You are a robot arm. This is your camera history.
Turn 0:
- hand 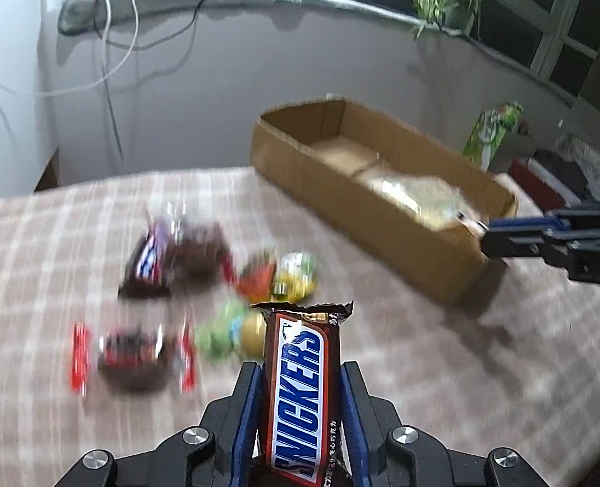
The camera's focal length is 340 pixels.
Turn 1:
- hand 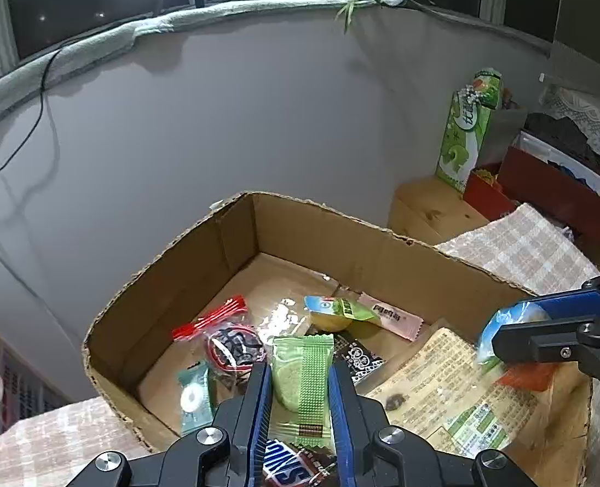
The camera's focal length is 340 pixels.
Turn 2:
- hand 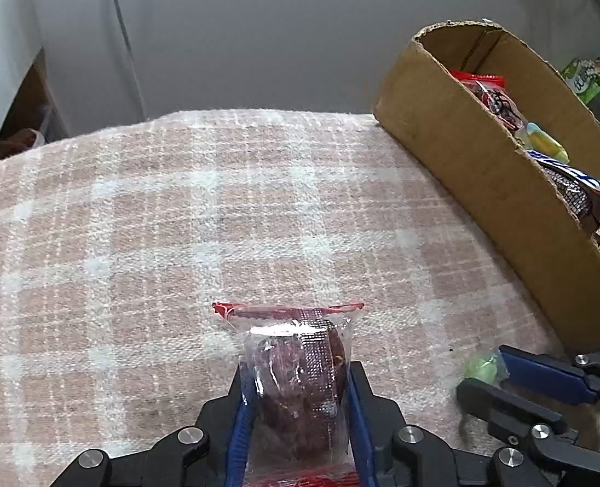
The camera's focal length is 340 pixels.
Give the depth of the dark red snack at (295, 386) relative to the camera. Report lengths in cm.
about 10 centimeters

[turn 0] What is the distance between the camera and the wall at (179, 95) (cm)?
about 62 centimeters

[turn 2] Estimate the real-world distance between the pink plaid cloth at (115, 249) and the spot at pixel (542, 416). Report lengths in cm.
about 18 centimeters

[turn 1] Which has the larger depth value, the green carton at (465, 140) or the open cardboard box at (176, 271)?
the green carton

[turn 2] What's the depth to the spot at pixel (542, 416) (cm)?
about 9 centimeters

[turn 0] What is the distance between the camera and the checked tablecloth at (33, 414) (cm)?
about 14 centimeters

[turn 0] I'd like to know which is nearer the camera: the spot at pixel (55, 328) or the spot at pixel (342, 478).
the spot at pixel (342, 478)

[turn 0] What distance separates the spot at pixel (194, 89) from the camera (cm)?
about 62 centimeters

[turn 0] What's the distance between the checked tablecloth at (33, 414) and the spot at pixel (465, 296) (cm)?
about 35 centimeters

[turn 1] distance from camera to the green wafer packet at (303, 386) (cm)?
about 11 centimeters

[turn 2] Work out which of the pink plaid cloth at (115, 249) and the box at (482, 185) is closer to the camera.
the pink plaid cloth

